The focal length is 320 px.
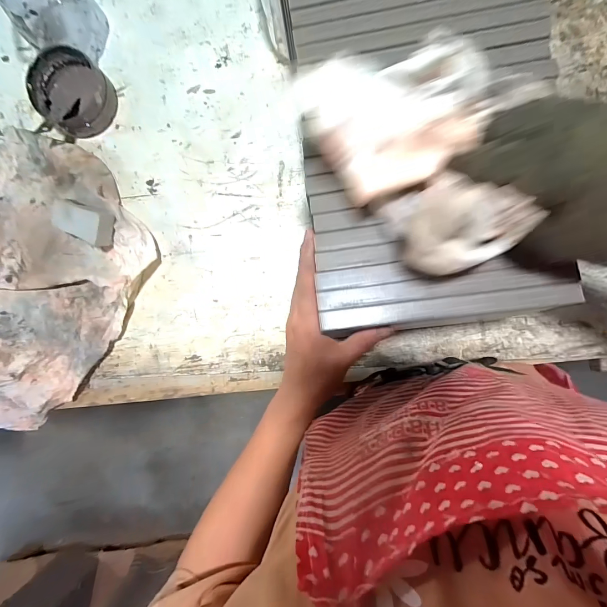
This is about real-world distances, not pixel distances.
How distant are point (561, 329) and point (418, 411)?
11.22 inches

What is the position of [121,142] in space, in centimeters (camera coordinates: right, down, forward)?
(-24.4, -21.6, 43.1)

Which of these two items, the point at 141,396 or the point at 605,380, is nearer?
the point at 141,396

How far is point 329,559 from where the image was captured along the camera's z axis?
0.478ft

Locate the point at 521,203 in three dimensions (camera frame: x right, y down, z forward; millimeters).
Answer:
(126, -57, 186)

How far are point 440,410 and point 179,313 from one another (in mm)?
329

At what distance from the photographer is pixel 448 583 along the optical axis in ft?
0.423

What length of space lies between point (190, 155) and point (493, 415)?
436 millimetres

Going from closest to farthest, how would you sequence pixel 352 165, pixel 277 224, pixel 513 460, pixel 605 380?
pixel 513 460, pixel 352 165, pixel 277 224, pixel 605 380

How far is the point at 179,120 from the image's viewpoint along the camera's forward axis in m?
0.424

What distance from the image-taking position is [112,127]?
432 mm

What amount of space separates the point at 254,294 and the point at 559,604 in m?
0.351

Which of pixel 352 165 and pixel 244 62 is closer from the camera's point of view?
pixel 352 165

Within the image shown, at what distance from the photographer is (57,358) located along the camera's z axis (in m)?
0.425

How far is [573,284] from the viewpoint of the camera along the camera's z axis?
23.7cm

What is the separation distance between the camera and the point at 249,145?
41.4cm

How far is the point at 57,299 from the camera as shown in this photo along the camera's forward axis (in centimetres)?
42.6

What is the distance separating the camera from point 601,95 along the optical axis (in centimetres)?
38.0

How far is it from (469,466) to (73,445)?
1.828 m

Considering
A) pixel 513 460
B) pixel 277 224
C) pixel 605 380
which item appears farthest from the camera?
pixel 605 380

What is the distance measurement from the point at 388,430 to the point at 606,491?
98mm

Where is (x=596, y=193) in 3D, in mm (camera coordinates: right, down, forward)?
(154, -58, 169)

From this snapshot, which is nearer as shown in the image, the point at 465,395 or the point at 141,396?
the point at 465,395
